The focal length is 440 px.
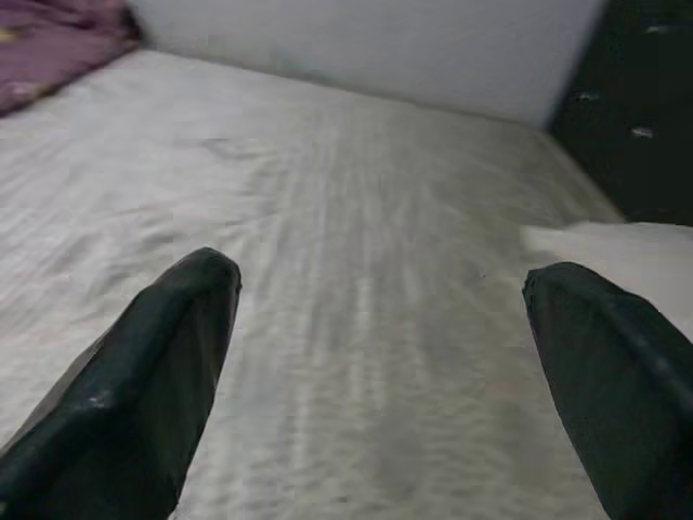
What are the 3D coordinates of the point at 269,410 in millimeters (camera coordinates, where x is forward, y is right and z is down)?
(461, -82, 162)

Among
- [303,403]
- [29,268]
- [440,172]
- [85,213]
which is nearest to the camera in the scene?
[303,403]

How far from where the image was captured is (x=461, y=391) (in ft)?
1.747

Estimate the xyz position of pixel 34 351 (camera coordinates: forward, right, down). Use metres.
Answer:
(0.462, -0.329, 0.101)

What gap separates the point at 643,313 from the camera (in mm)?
72

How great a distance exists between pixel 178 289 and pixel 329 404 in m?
0.435

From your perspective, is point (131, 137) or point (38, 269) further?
point (131, 137)

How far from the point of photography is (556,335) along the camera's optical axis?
3.55 inches

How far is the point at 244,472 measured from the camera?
0.406 metres

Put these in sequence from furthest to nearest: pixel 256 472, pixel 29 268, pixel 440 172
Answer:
pixel 440 172
pixel 29 268
pixel 256 472

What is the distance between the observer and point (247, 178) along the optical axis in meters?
0.827

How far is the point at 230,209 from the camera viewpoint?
2.419ft

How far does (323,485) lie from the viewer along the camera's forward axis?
411mm

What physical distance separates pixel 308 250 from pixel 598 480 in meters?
0.624

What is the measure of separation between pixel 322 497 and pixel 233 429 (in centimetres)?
10.8

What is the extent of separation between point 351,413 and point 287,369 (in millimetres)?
88

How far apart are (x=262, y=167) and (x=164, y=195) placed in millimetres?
210

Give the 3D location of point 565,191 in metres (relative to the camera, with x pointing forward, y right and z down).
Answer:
(1.070, 0.533, -0.158)

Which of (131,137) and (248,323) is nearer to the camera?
(248,323)

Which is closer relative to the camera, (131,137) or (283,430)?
(283,430)

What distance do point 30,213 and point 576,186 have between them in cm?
113.6

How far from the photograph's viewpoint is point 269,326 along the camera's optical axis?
55.2 cm

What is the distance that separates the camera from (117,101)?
0.976 metres
